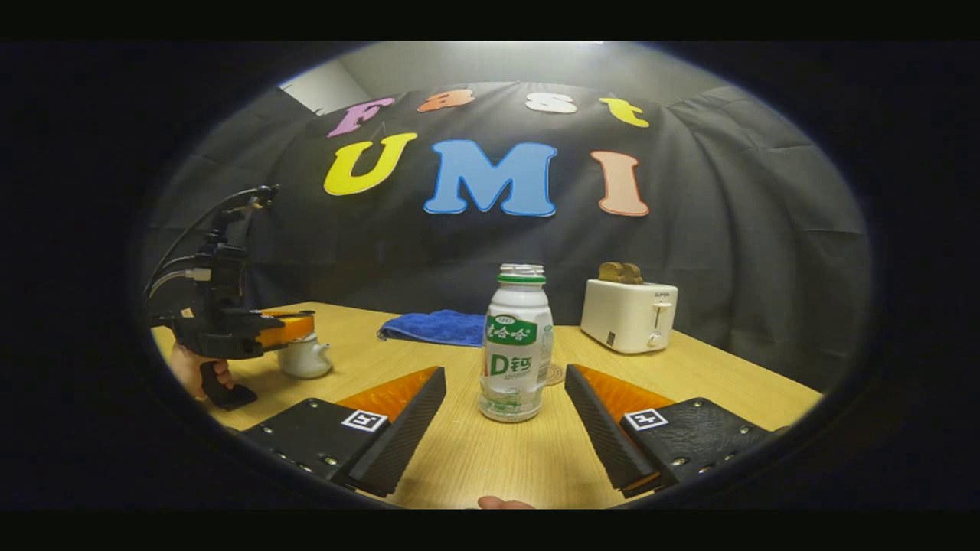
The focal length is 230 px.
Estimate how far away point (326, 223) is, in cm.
59.4
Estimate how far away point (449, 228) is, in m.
0.570
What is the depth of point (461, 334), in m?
0.465
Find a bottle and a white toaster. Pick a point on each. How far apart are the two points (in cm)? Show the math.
Bottle: at (518, 331), depth ≈ 18.1 cm
White toaster: at (628, 308), depth ≈ 36.7 cm
Offset across the image ≈ 22.9 cm
Depth offset = 36.7 − 18.1 = 18.6 cm
Total distance = √(offset across the image² + depth offset²) = √(22.9² + 18.6²) = 29.5 cm
